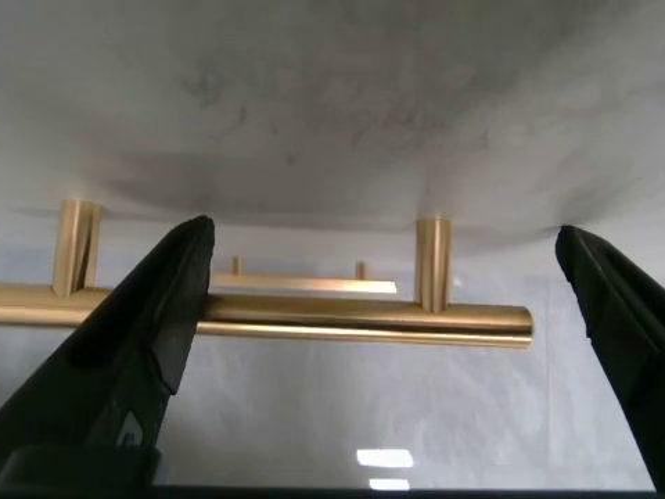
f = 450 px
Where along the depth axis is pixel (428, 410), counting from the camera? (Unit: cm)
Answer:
51.6
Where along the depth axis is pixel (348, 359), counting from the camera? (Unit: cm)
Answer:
52.1
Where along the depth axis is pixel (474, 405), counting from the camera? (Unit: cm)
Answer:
51.9
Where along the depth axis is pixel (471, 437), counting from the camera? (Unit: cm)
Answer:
51.2
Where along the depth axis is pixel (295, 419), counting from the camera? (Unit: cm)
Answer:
51.1
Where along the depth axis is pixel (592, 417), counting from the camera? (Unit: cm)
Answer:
52.5
